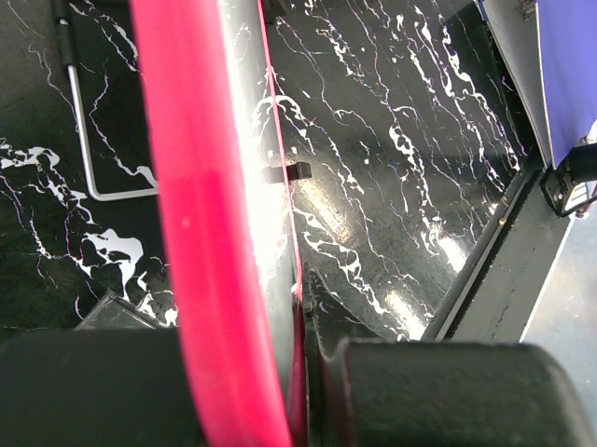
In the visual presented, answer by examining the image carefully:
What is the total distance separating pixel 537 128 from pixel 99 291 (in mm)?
637

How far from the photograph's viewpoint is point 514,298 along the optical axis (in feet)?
1.723

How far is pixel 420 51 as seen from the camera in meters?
0.453

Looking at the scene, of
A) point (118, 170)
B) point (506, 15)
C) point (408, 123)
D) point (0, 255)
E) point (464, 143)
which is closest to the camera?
point (0, 255)

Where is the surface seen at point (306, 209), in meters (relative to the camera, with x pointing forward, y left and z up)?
(0.345, -0.006, 0.016)

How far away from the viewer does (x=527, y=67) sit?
57.1 cm

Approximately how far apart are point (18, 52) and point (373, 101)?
12.40 inches

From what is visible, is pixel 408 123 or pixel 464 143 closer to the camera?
pixel 408 123

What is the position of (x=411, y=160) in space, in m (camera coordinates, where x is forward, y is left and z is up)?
(0.430, -0.133, 0.079)

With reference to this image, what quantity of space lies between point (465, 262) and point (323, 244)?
0.763ft

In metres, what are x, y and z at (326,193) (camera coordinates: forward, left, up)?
(0.359, -0.026, 0.033)

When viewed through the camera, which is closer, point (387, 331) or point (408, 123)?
point (387, 331)

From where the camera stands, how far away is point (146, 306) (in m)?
0.265

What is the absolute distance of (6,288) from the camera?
222mm

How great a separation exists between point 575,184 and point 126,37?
0.708m

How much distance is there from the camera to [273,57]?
1.106ft

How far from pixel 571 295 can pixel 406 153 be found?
451 millimetres

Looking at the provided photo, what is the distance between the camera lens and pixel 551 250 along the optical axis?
0.596 meters

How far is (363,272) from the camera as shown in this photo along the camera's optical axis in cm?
37.8

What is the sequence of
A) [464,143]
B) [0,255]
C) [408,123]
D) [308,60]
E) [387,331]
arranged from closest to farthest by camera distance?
[0,255]
[308,60]
[387,331]
[408,123]
[464,143]

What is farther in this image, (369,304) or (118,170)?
(369,304)

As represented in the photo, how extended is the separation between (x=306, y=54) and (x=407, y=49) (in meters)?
0.155

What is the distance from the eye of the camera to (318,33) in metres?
0.368
